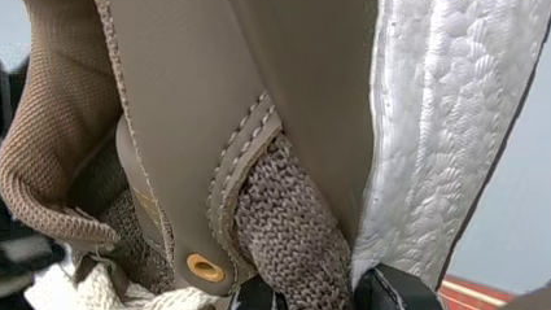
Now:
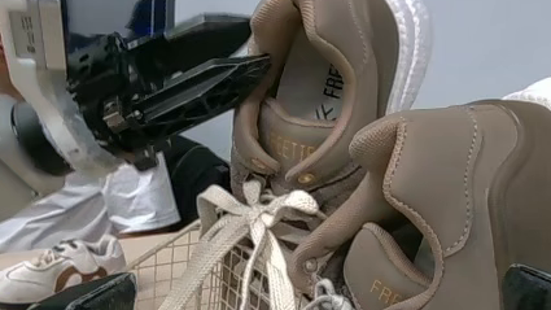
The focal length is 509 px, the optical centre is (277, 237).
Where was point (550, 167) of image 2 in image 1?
out of view
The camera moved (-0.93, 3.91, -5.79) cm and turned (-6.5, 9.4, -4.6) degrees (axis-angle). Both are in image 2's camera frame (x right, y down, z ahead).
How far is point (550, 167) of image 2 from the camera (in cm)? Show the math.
Same point in image 1: out of view, so can't triangulate
Depth by eye ≈ 17.3 cm
